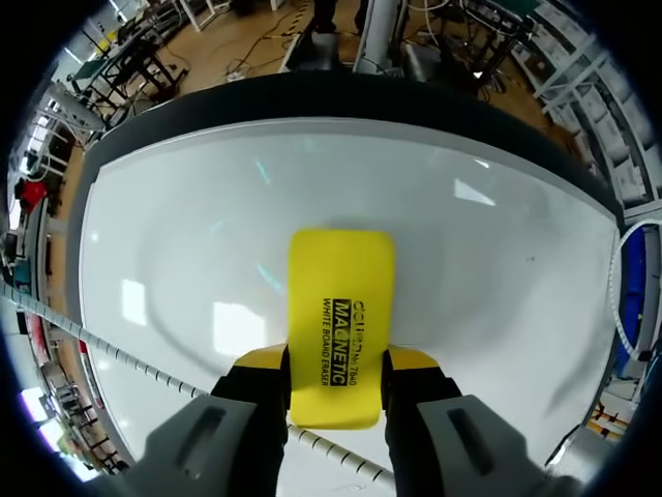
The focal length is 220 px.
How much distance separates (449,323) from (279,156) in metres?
0.157

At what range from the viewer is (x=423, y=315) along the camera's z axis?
12.3cm

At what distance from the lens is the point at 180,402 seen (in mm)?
118

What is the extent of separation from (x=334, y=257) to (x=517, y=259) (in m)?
0.143

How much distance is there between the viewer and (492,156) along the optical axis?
0.431 feet

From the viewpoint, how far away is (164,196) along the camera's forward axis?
133mm

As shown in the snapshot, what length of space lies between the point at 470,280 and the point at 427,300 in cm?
3.4

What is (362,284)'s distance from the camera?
92 millimetres

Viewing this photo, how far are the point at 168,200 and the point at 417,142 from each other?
0.642ft

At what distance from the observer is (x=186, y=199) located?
0.132 meters

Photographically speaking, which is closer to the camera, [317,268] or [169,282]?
[317,268]

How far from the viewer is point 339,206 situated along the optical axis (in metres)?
0.130

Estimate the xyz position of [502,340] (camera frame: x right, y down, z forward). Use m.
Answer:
(0.125, 0.065, 0.120)

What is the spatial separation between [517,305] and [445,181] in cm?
11.1

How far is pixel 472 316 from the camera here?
12.2 centimetres

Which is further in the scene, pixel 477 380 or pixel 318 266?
pixel 477 380

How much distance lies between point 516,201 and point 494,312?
0.090 meters

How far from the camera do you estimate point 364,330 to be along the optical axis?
9.1 centimetres

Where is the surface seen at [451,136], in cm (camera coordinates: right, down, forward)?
(8.9, -9.0, 13.3)

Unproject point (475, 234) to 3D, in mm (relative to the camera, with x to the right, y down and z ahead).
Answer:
(95, -13, 126)
